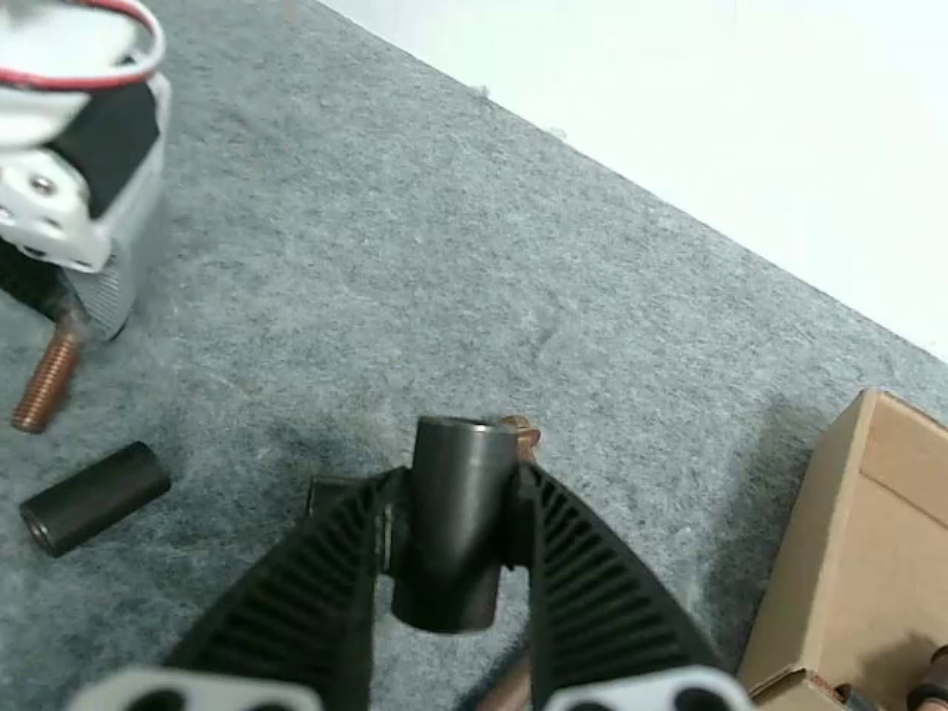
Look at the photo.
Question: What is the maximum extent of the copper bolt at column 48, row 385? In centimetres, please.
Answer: Around 3.2cm.

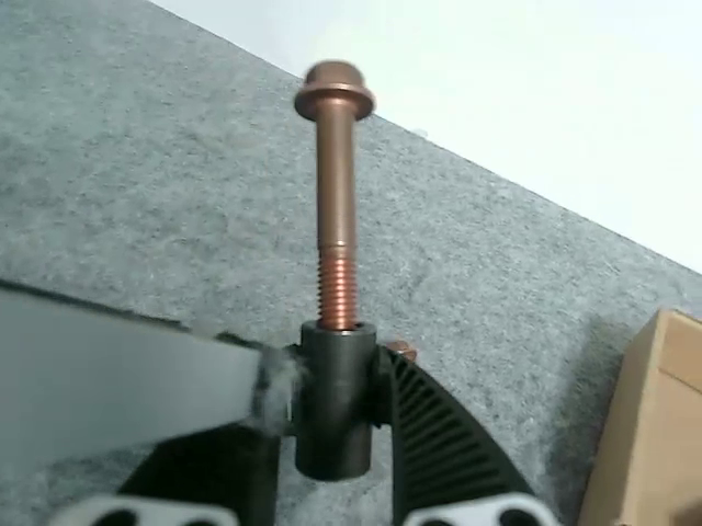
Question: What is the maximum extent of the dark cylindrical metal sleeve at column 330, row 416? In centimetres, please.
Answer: Around 3.2cm.

